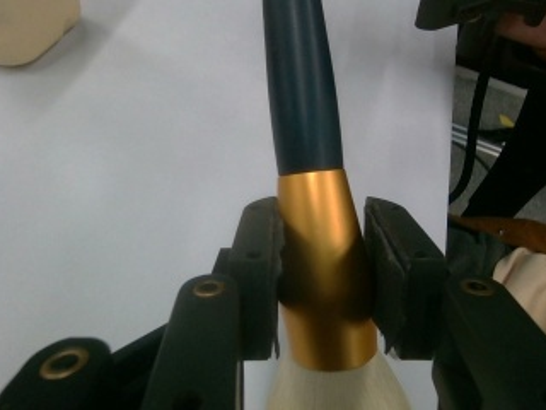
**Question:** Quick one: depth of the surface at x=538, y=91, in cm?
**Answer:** That's 35 cm.

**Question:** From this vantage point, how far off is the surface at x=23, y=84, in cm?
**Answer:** I'd say 25 cm.

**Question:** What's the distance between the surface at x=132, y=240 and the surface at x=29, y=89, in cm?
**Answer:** Roughly 13 cm.

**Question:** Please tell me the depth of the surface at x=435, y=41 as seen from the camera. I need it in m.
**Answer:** 0.37 m.

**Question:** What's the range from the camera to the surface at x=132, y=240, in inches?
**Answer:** The camera is 8 in from the surface at x=132, y=240.

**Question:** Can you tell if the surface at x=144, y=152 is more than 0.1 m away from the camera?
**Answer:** Yes

